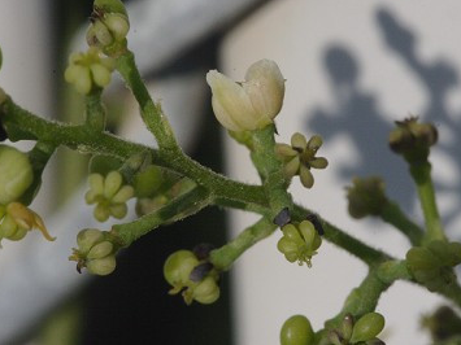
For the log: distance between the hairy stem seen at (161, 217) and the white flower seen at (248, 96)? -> 1.1 centimeters
